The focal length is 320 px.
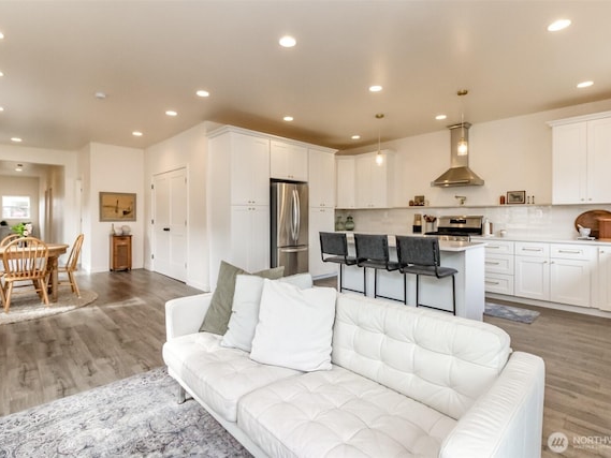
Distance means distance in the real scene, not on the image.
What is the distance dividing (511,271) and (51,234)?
12205 mm

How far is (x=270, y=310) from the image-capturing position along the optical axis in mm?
1835

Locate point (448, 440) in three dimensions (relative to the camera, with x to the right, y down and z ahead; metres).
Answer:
(0.38, 0.56, 0.87)

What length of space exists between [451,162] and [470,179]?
1.98 ft

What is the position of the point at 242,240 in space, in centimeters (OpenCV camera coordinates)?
(-96, 18, 491)

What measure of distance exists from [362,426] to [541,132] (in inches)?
209

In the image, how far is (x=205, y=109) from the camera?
4.65 m

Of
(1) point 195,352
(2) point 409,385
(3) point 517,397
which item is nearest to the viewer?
(3) point 517,397

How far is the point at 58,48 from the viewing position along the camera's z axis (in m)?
2.95

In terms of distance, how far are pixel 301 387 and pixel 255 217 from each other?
3774 mm

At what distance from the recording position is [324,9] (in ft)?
7.92

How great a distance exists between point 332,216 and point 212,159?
2.56 meters

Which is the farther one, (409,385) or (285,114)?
(285,114)

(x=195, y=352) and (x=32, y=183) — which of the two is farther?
(x=32, y=183)

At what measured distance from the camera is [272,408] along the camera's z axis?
135 centimetres

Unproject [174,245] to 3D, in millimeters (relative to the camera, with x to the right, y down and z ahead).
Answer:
(-2543, 312, 6271)

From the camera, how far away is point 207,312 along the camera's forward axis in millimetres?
2264

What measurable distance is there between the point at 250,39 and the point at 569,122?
4222 millimetres

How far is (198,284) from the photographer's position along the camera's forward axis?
5418mm

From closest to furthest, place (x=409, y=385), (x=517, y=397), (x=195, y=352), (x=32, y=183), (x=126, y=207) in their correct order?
(x=517, y=397) → (x=409, y=385) → (x=195, y=352) → (x=126, y=207) → (x=32, y=183)

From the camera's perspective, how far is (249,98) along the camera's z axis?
422 centimetres

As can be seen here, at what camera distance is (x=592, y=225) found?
4417 mm

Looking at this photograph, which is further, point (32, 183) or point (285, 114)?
point (32, 183)
